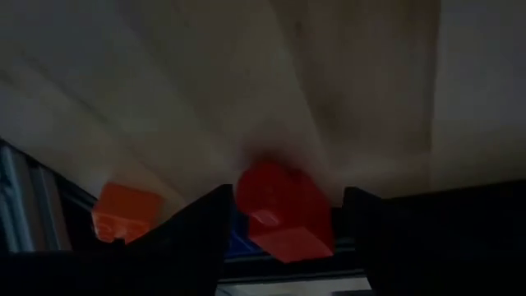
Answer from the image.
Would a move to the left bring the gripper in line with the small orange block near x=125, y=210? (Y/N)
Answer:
Y
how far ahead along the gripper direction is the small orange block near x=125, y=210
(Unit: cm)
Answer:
around 3.5 centimeters
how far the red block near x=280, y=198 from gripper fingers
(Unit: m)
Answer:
around 0.009 meters
